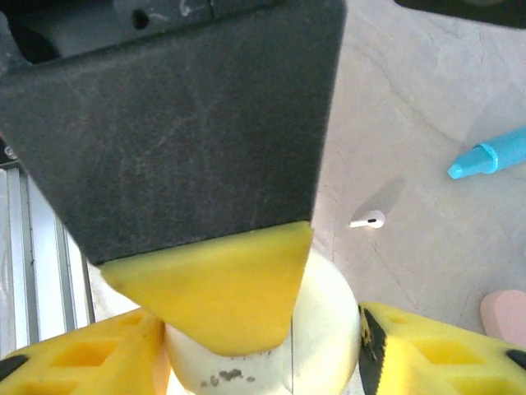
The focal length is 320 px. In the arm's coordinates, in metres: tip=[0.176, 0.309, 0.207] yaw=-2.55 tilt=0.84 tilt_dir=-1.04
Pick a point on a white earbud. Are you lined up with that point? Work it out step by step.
White earbud: pixel (375, 218)
Spot straight below the gripper: (264, 320)
Error right in the picture ≈ 0.118 m
Error up in the picture ≈ 0.094 m
Picture right, in the arm's axes = (cos(yaw), sin(yaw)) = (cos(-2.55), sin(-2.55)) = (-0.830, -0.558)
Picture up, in the arm's axes = (-sin(yaw), cos(yaw)) = (0.558, -0.830)
Move = error right · picture right + error up · picture up = 0.118 · (-0.830, -0.558) + 0.094 · (0.558, -0.830) = (-0.045, -0.144) m
Target = tip + move = (0.176, 0.309) + (-0.045, -0.144) = (0.131, 0.165) m
Length of the move = √((-0.045)² + (-0.144)²) = 0.151 m
Lined up (within 0.02 m)? 0.151 ≥ 0.02, so no
